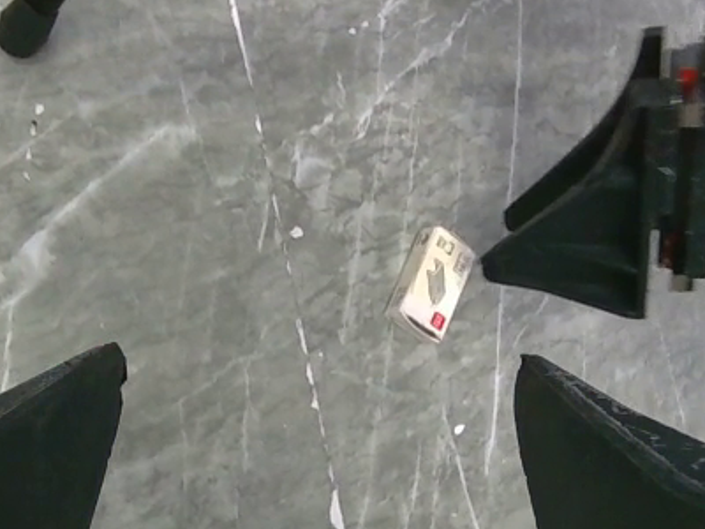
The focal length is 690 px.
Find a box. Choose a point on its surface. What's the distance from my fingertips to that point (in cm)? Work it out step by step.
Where the fingertips would meet: pixel (315, 365), depth ≈ 14.9 cm
Box: pixel (437, 265), depth ≈ 36.7 cm
Forward = object depth - fingertip depth = 36.7 - 14.9 = 21.8 cm
Right of the fingertips ≈ 5.6 cm
Down from the fingertips ≈ -2.7 cm
Straight-line distance = sqrt(forward^2 + right^2 + down^2) = sqrt(21.8^2 + 5.6^2 + (-2.7)^2) = 22.7 cm
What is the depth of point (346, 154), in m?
0.366
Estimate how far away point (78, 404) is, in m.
0.126
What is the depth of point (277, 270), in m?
0.337
